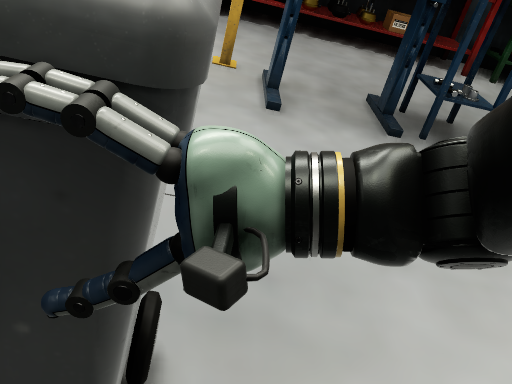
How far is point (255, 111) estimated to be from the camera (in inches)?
103.59

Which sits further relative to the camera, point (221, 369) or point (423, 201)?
point (221, 369)

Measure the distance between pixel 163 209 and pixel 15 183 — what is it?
1274 mm

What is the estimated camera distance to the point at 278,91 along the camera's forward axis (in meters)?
2.853

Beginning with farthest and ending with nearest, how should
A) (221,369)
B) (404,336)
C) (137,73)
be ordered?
(404,336) > (221,369) > (137,73)

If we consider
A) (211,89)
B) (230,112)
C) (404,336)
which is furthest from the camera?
(211,89)

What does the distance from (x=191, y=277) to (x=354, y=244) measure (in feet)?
0.303

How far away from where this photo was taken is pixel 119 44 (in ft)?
0.991

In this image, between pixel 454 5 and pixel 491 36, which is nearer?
pixel 491 36

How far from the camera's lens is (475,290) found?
168.1cm

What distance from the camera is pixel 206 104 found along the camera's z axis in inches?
100.35

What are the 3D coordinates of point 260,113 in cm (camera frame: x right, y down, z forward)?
(2.4, -41.9, 262.4)

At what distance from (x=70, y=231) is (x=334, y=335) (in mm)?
1056

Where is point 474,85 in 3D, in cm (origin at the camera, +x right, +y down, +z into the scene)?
(201.8, -98.4, 453.9)

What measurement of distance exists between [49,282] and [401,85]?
274.4 centimetres

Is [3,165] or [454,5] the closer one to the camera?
[3,165]

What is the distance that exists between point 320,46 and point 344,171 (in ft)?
14.316

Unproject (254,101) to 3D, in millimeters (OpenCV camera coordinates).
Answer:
(-8, -508, 2760)

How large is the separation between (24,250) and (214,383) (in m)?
0.796

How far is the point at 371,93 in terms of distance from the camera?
3476mm

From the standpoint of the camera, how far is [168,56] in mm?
311

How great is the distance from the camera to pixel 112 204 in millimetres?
396

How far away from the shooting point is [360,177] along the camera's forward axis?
24.8cm
